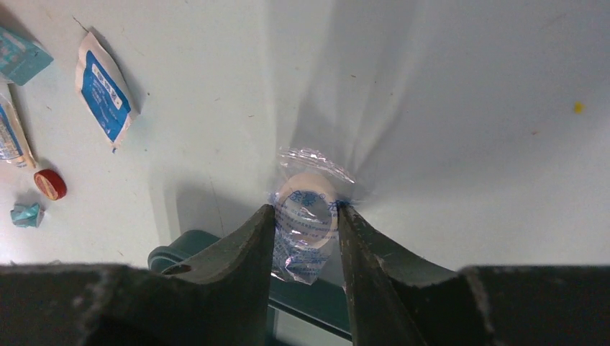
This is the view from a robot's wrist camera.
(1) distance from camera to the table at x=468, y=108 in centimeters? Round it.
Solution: 11 centimetres.
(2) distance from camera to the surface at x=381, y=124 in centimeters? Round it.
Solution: 12 centimetres.
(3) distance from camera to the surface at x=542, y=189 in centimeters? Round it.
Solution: 11 centimetres.
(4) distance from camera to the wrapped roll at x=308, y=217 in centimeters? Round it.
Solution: 15 centimetres.
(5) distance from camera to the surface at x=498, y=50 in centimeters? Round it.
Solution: 10 centimetres.
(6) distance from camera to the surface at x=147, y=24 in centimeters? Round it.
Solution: 15 centimetres.
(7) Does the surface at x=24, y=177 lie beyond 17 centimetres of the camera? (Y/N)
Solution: Y.
